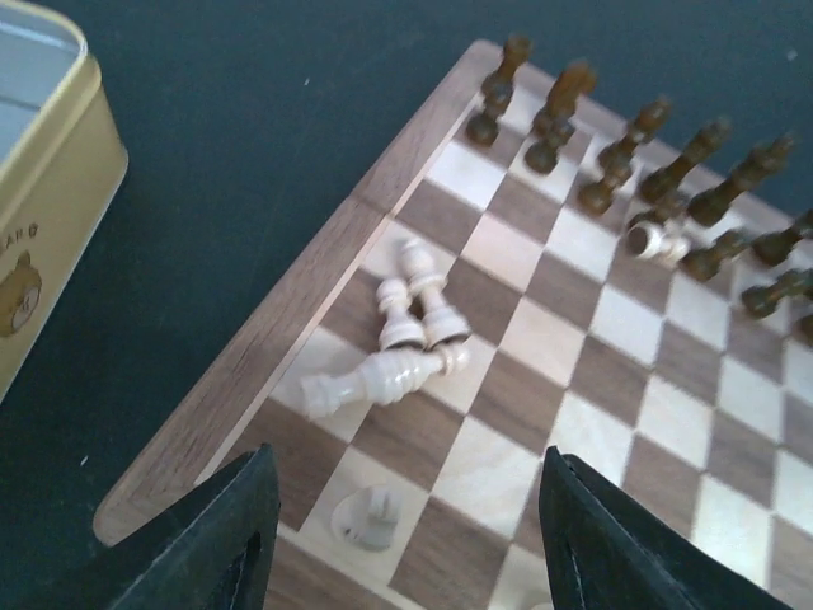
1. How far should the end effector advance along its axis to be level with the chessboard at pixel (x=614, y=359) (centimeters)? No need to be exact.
~10 centimeters
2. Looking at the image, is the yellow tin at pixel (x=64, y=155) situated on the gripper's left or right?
left
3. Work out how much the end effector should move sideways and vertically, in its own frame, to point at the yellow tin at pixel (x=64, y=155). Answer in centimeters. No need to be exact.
left 12 centimeters, up 5 centimeters
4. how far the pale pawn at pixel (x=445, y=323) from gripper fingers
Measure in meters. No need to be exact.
~0.08 meters
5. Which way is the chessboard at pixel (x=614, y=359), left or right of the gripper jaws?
right
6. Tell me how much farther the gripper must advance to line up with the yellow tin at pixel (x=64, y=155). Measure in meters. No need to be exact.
~0.10 meters
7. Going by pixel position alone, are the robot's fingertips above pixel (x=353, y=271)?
no
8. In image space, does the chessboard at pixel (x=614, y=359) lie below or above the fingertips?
above
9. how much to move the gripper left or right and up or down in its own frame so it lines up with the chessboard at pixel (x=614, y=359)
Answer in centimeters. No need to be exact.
right 8 centimeters, down 3 centimeters
